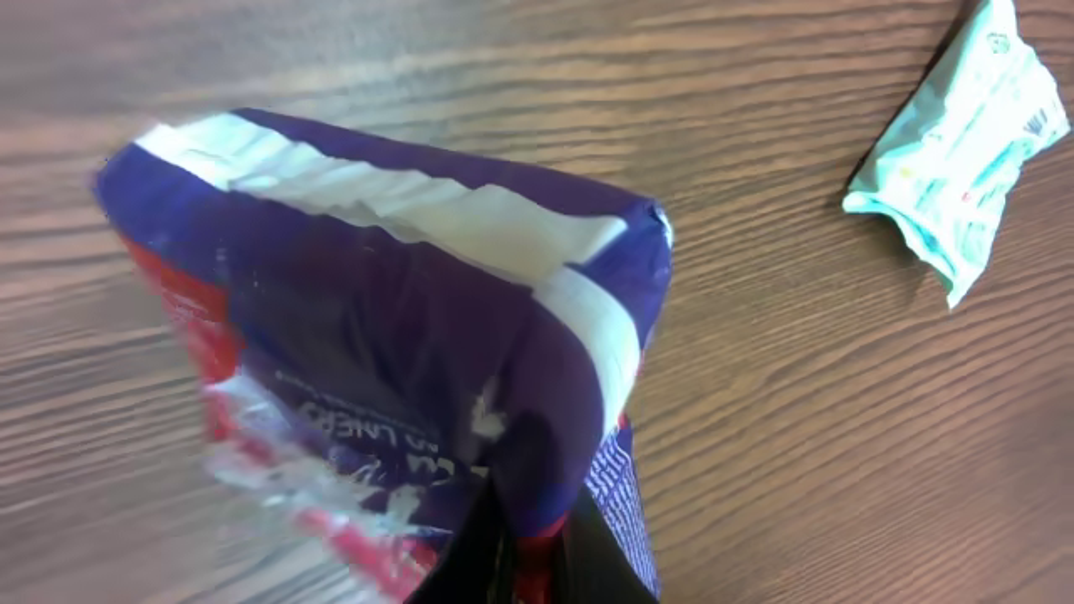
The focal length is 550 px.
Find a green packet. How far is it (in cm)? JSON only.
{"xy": [982, 118], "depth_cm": 24.3}
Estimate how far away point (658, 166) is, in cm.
22.4
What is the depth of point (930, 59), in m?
0.261
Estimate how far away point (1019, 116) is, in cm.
25.1
